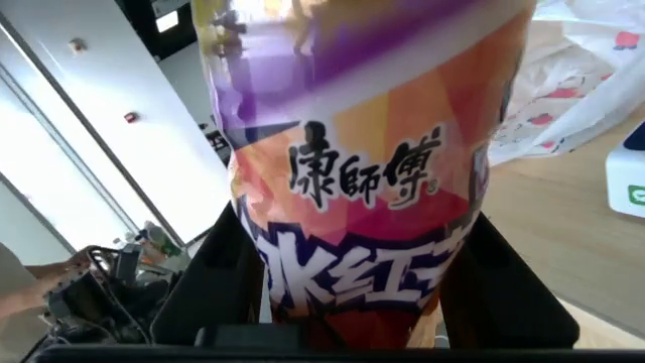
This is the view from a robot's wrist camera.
| depth to the spot at pixel (600, 224) | 29.3 cm |
| the spot at pixel (597, 283) camera depth | 25.3 cm |
| the spot at pixel (598, 175) distance from the spot at pixel (591, 274) | 13.1 cm |
